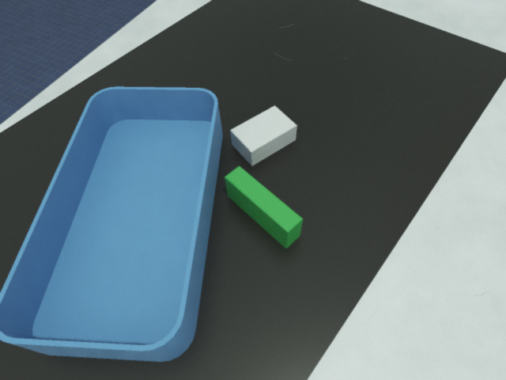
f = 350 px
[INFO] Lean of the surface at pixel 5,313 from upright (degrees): 0 deg
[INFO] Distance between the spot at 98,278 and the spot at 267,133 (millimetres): 165 millimeters
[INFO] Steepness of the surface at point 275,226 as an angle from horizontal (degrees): 89 deg
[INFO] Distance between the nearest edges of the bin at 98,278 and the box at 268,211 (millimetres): 11 millimeters
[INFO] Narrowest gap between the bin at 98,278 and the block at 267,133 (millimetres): 9 millimeters
